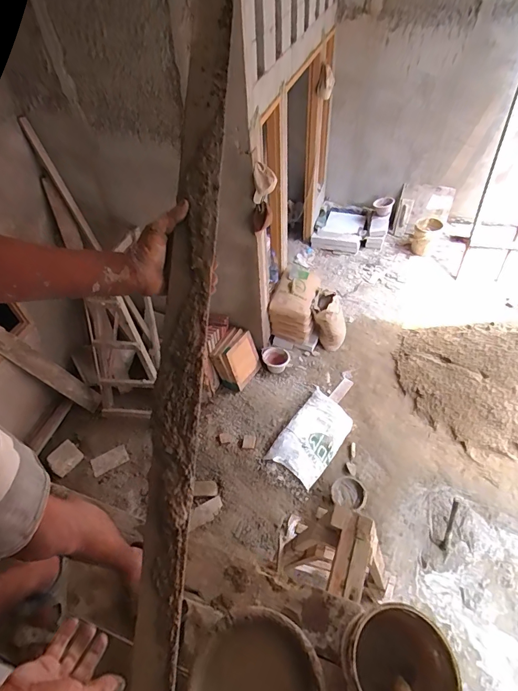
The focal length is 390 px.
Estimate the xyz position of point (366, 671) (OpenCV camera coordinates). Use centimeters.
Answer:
(20.6, 63.1, 76.9)

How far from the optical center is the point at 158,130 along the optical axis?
7.824 ft

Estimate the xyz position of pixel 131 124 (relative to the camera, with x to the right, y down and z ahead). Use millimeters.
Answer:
(-821, -1417, 2424)

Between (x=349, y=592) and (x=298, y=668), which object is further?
(x=349, y=592)

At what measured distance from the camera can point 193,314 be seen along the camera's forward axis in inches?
19.89

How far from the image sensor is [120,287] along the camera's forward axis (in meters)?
0.48

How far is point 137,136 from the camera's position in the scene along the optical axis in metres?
2.48

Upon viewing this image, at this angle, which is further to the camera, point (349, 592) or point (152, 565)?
point (349, 592)

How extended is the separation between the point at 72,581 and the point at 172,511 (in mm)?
668

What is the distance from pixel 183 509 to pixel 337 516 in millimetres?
696

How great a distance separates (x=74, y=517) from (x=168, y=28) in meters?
2.30

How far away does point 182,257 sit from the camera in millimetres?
504

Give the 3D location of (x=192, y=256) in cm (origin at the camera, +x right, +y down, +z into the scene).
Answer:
(-8.9, -11.9, 50.7)

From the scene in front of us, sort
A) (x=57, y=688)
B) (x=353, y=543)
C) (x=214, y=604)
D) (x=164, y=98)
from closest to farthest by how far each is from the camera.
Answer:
(x=57, y=688), (x=214, y=604), (x=353, y=543), (x=164, y=98)

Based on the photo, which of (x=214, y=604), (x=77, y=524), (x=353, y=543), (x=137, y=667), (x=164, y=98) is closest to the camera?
(x=137, y=667)

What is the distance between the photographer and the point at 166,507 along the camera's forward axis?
0.48 metres

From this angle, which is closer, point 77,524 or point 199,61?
point 199,61

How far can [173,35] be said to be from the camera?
76.47 inches

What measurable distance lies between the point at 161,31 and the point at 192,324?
2.18m

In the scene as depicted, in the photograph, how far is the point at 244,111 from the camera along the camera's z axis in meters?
2.31

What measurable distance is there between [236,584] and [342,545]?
29.1cm

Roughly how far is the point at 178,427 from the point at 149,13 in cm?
231.5

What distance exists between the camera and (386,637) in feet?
2.61
